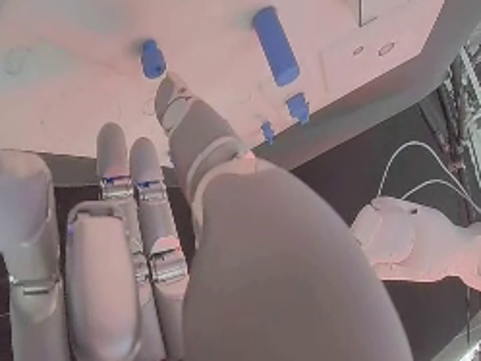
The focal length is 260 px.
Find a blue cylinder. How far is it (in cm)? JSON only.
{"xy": [269, 29], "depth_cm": 13.9}
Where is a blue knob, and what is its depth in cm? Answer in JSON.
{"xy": [153, 62], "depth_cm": 13.2}
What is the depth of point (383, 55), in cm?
25.4
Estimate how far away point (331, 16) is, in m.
0.176
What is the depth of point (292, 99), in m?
0.278
